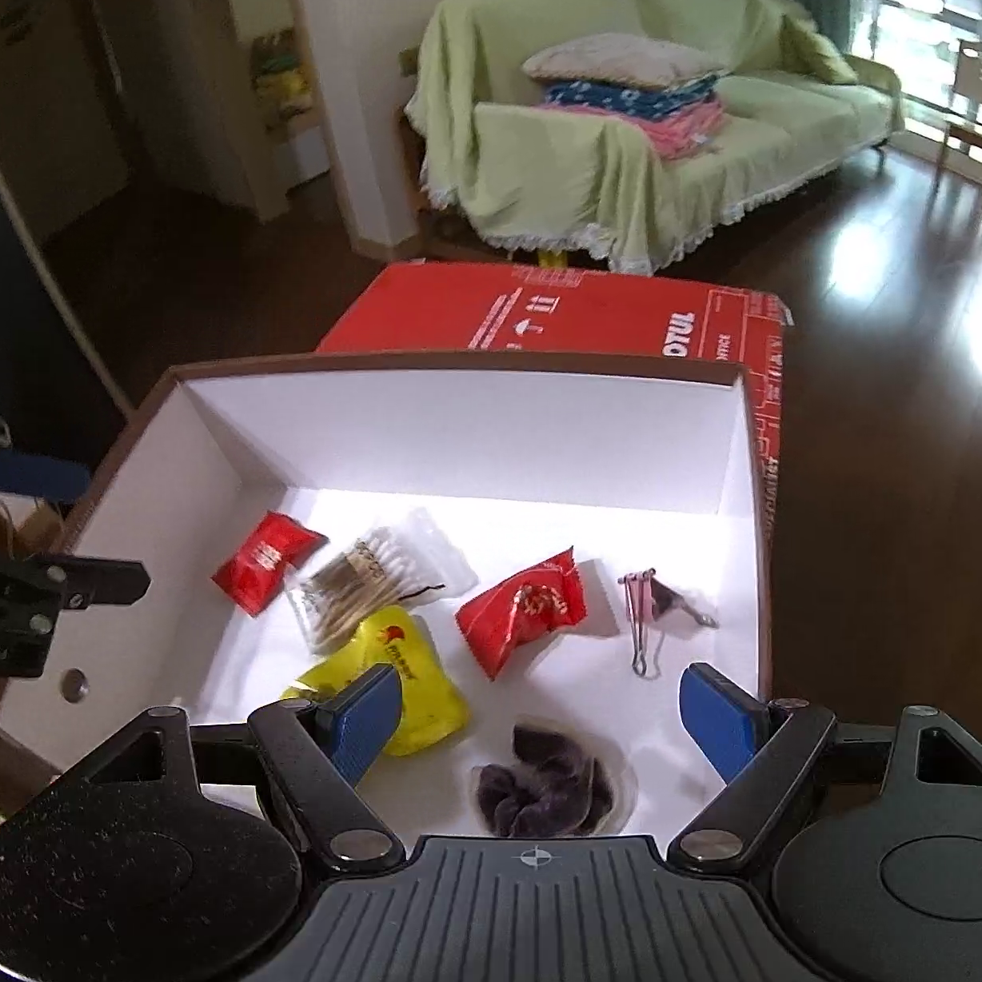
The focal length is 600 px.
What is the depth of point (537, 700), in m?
0.30
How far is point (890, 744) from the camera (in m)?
0.08
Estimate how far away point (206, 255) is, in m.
2.20
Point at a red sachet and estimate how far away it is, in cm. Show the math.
Location: (543, 598)
Endpoints: (470, 647), (580, 578)
Apparent size = √((580 - 470)² + (647 - 578)²) = 130 px
True size ≈ 6.8 cm
Distance = focal length × true size / apparent size = 600 × 6.8 / 130 = 31.4 cm
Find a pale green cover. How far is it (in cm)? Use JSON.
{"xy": [538, 180], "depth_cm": 132.7}
